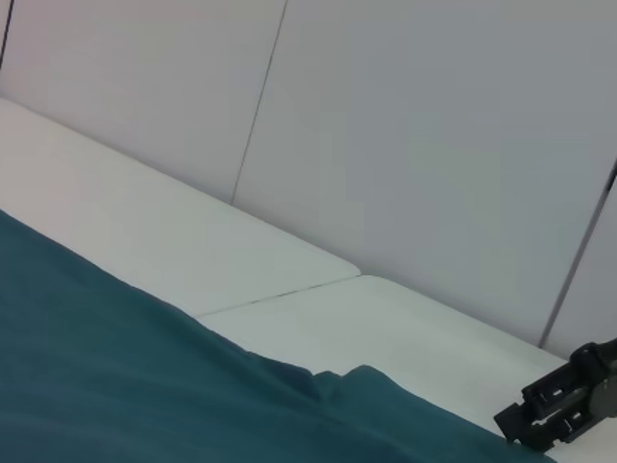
The actual distance between the spot at (352,342) and the spot at (174,336) is close to 165 mm.
Looking through the camera, the spot at (562,23) is about 804 mm away.
The spot at (148,247) and the spot at (174,336) differ in depth, and the closer of them is the spot at (174,336).
Comparing the spot at (455,284) with the spot at (69,435), the nearer to the camera is the spot at (69,435).
For the spot at (352,342) versus the spot at (84,312), the deeper object is the spot at (352,342).
The spot at (84,312) lies at a distance from the spot at (562,23) of about 506 mm.
distance from the spot at (148,247) to the spot at (69,435) is roughly 339 mm
